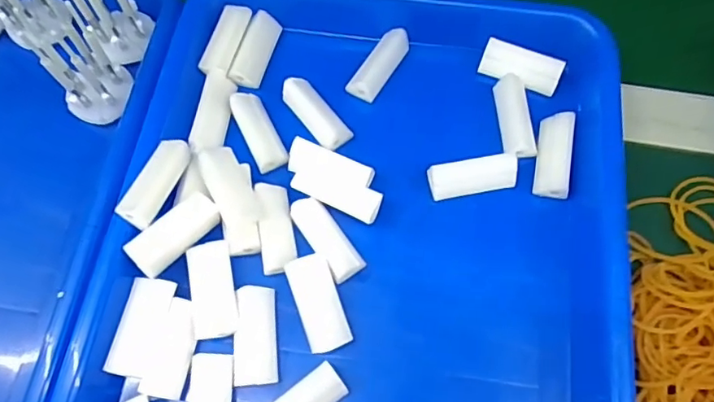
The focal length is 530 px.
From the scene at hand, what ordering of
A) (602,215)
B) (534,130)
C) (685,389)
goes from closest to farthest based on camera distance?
(685,389) < (602,215) < (534,130)

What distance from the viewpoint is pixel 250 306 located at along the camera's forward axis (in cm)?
26.0

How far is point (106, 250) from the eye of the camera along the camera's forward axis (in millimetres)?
255

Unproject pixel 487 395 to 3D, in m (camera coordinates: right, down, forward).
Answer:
(0.063, 0.093, 0.256)

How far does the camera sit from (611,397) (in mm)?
230

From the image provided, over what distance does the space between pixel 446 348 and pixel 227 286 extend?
0.368 ft

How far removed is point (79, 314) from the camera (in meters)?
0.243

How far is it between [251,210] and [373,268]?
0.069 meters

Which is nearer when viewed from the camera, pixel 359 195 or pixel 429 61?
pixel 359 195

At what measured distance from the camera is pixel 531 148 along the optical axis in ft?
0.955

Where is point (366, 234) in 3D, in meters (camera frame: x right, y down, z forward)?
(0.005, 0.018, 0.278)

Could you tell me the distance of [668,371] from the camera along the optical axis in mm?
237

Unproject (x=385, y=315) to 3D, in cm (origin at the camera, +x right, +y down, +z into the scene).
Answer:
(1.4, 5.8, 26.8)

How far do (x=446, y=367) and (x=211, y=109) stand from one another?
0.187m

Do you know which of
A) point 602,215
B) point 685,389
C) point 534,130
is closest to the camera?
point 685,389

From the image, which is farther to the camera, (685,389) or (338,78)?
(338,78)

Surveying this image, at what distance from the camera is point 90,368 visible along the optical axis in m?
0.239

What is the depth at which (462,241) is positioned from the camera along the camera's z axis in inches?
11.01

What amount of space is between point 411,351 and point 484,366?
1.41 inches

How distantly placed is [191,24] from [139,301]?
6.26 inches

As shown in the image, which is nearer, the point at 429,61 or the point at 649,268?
the point at 649,268

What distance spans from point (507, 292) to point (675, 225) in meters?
0.105

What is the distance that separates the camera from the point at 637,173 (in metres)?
0.361
